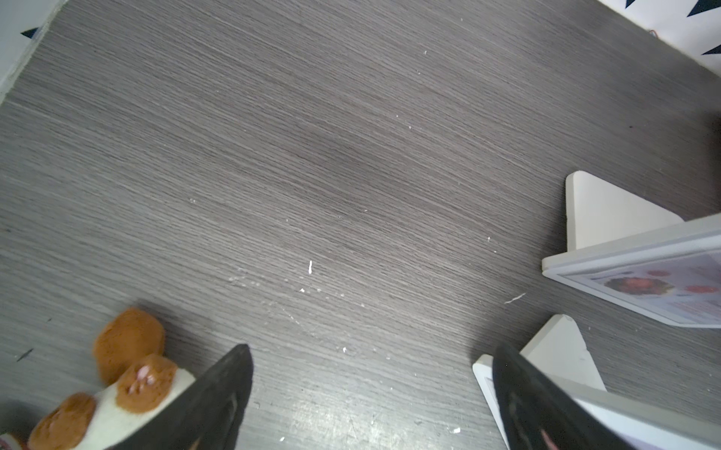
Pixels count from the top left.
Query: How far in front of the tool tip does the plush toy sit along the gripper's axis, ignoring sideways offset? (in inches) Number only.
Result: 0.5
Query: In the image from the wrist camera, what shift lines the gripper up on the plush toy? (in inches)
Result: left 6.0, then down 2.7
